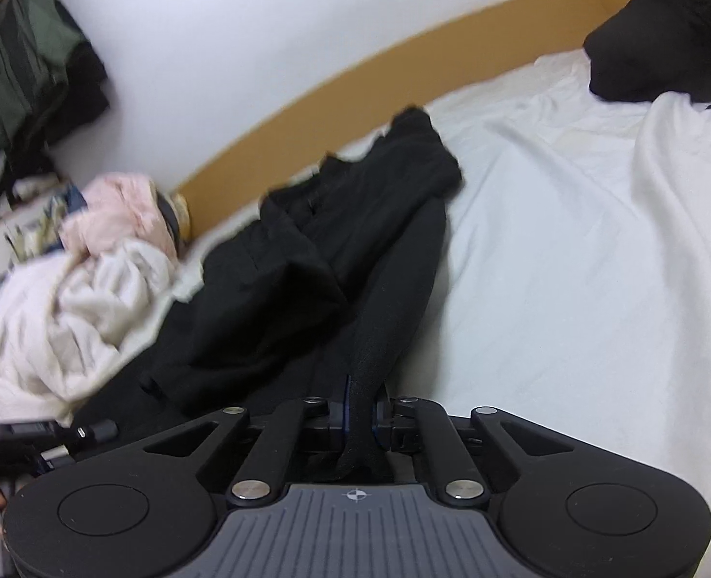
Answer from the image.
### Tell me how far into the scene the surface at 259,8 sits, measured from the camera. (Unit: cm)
82.9 centimetres.

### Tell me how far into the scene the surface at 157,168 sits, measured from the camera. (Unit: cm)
117.1 centimetres.

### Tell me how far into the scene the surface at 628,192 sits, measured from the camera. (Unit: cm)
18.3 centimetres.

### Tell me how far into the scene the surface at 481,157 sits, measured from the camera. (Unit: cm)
37.8 centimetres.

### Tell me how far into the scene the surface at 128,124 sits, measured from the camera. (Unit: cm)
108.2 centimetres.

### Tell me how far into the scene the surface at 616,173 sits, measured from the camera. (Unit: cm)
20.7 centimetres.

